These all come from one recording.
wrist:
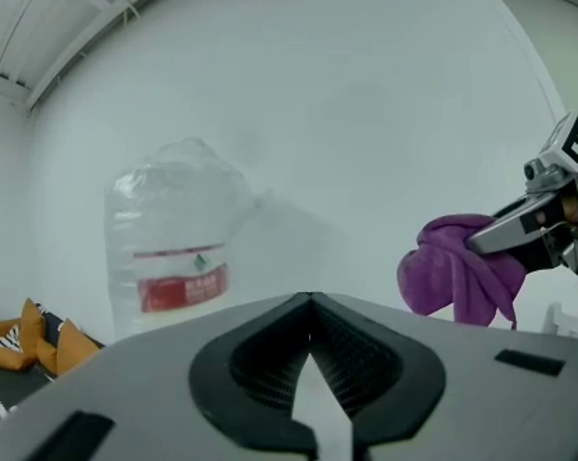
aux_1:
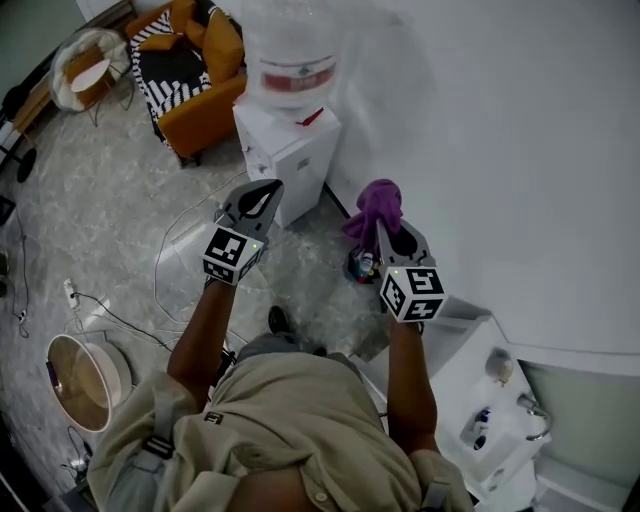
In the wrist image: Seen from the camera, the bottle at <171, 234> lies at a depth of 13.9in.
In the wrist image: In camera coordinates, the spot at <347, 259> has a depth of 22.1in.
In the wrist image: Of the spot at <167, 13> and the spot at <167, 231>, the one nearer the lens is the spot at <167, 231>.
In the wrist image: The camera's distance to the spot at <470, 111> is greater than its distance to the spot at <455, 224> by 9.2in.
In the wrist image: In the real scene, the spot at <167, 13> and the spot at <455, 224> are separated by 65.2in, point to point.
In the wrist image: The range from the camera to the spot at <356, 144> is 21.0in.
